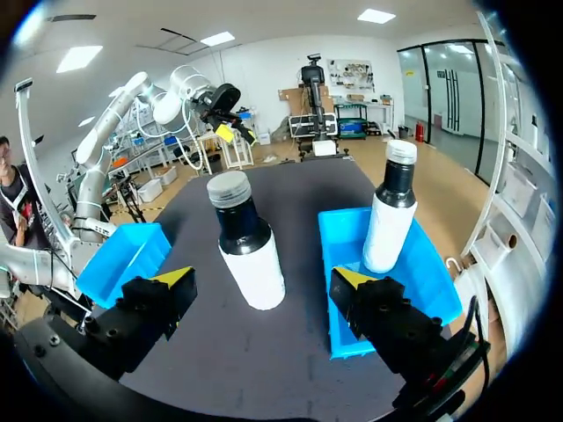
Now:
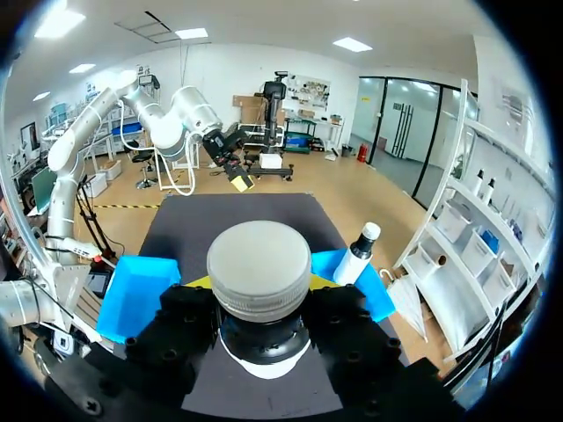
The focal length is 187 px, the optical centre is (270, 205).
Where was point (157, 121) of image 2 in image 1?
[160, 103]
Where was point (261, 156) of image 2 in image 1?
[314, 144]
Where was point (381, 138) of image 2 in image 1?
[436, 115]
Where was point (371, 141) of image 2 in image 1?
[426, 119]
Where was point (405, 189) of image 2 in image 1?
[466, 166]
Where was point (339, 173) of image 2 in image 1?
hidden
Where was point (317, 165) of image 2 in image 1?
[375, 149]
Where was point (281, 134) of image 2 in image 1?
[334, 122]
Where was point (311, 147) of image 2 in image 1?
[368, 132]
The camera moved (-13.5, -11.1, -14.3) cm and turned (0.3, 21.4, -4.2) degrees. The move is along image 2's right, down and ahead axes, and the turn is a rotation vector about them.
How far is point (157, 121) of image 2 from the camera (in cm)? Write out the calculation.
In image 1: (160, 103)
Lens distortion: too large to triangulate
Depth by eye ≈ 44.9 cm
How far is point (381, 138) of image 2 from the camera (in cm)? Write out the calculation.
In image 1: (436, 115)
Lens distortion: too large to triangulate
Depth by eye ≈ 348.9 cm
